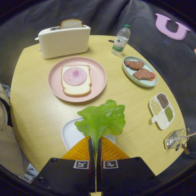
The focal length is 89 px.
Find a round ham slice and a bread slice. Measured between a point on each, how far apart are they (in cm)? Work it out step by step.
Round ham slice: at (75, 76), depth ≈ 27.9 cm
Bread slice: at (76, 91), depth ≈ 26.2 cm
Offset in the image plane ≈ 6.1 cm
Depth offset = 27.9 - 26.2 = 1.7 cm
Straight-line distance = sqrt(offset in the image plane^2 + depth offset^2) = sqrt(6.1^2 + 1.7^2) = 6.3 cm
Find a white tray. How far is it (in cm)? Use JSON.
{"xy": [69, 133], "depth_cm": 22.5}
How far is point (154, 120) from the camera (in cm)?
27.4
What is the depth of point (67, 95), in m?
0.259
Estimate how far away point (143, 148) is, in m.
0.242
